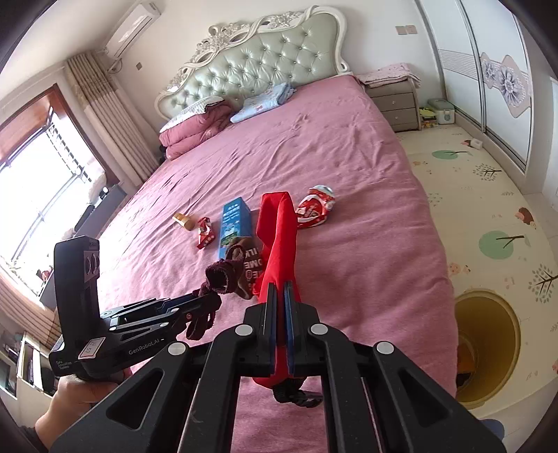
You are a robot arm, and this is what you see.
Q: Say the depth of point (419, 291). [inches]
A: Somewhere near 8.5 in.
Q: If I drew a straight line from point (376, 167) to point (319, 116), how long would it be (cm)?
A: About 49.9 cm, straight-line.
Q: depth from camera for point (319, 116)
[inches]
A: About 30.6 in.
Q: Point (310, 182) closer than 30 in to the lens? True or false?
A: True.
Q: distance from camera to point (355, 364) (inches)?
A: 2.3 in from the camera.
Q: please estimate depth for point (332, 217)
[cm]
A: It's roughly 36.2 cm from the lens.
